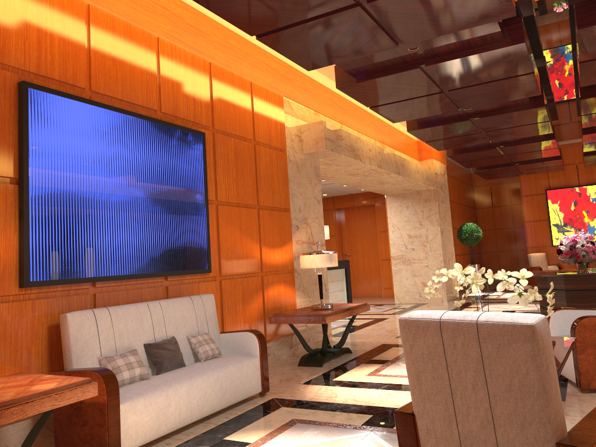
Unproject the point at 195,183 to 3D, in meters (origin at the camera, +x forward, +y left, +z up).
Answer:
(5.16, 1.03, 0.20)

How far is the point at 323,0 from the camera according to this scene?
4199 mm

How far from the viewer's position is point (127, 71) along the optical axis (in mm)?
4596

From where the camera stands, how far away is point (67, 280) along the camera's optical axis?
3774mm

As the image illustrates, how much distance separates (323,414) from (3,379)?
2231mm

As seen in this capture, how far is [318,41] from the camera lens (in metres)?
4.99

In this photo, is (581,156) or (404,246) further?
(581,156)

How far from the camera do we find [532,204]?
1588cm

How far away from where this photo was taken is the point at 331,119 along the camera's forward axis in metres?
8.50

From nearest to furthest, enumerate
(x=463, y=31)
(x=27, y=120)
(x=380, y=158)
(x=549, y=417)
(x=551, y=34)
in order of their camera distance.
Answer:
(x=549, y=417)
(x=27, y=120)
(x=463, y=31)
(x=551, y=34)
(x=380, y=158)

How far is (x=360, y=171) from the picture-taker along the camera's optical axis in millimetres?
9414

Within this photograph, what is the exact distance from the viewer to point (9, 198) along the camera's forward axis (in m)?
3.52

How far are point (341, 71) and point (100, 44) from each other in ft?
9.82

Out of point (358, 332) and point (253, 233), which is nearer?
point (253, 233)

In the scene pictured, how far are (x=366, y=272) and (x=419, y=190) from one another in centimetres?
351

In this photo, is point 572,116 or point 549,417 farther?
point 572,116

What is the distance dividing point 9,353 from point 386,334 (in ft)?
18.3

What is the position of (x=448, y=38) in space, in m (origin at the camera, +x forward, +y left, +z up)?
(5.35, -1.56, 1.70)

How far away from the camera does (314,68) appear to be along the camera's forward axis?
567cm

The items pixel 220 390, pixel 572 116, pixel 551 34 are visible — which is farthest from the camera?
pixel 572 116

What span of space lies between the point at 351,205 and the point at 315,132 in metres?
7.93

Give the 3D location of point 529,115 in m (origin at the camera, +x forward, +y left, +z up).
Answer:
(8.33, -3.74, 1.41)

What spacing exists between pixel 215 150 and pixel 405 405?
3.99 m
